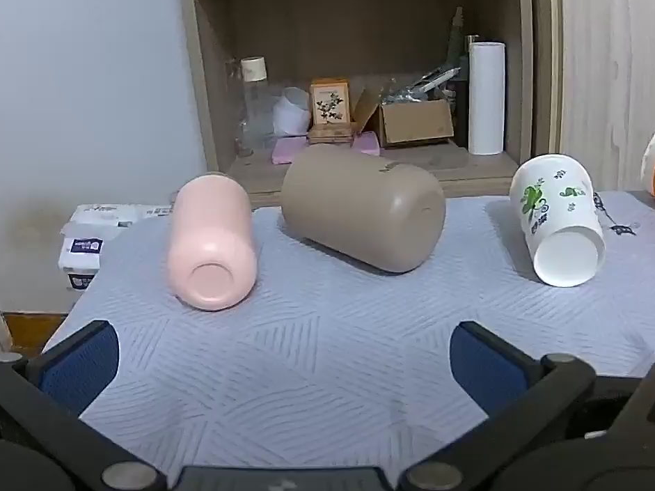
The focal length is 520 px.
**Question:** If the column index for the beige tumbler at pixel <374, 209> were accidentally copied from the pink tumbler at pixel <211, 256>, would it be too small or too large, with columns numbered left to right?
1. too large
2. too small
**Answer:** 2

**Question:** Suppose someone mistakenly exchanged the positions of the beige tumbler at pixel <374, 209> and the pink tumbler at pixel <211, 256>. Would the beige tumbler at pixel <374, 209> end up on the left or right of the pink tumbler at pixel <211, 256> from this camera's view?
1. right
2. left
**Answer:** 2

